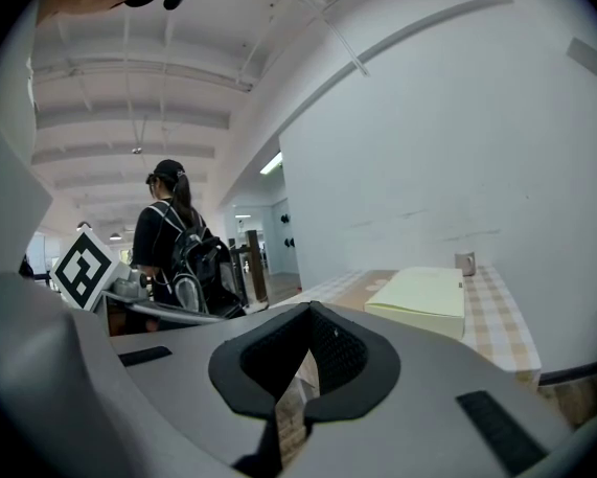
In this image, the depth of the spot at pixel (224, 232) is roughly 4.426 meters.
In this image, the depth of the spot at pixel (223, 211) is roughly 4.373 meters.
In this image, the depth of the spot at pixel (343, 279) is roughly 0.844 meters.
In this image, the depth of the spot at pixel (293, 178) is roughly 1.371 meters.
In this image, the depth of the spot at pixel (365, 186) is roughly 0.849 meters.
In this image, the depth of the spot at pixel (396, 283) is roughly 0.442 meters.
